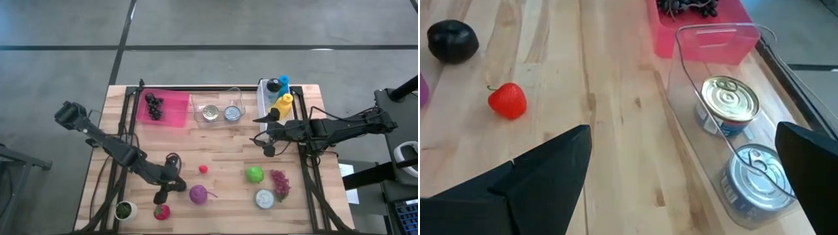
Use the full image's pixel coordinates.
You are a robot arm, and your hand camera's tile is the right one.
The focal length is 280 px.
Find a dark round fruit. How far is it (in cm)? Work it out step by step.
Pixel: (454, 40)
Opposite edges: (452, 20), (452, 64)
Size in pixels = 64 − 20 = 44 px
Actual size ≈ 5.9 cm
Depth = focal length × actual size / size in pixels = 280 × 5.9 / 44 = 37.5 cm
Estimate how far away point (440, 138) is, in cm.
30.9
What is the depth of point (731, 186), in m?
0.323
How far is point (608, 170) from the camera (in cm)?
32.7
